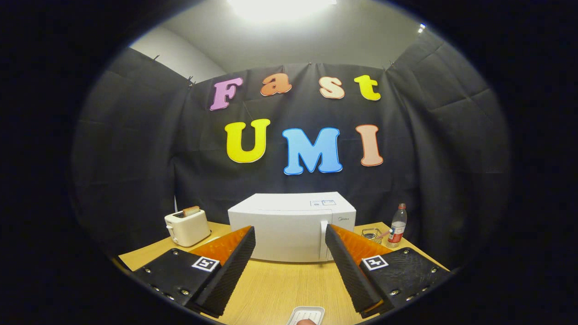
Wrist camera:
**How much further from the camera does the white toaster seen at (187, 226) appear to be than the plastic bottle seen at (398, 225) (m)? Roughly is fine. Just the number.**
0.10

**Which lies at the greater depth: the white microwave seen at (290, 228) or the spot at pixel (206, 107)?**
spot at pixel (206, 107)

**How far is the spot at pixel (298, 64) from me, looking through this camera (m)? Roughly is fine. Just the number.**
0.95

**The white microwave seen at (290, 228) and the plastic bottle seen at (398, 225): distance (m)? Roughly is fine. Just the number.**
0.39

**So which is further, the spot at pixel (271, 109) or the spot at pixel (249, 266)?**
spot at pixel (271, 109)

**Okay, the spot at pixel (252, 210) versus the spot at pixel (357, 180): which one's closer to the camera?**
spot at pixel (252, 210)

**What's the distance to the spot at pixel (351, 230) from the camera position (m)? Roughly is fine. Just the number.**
0.37

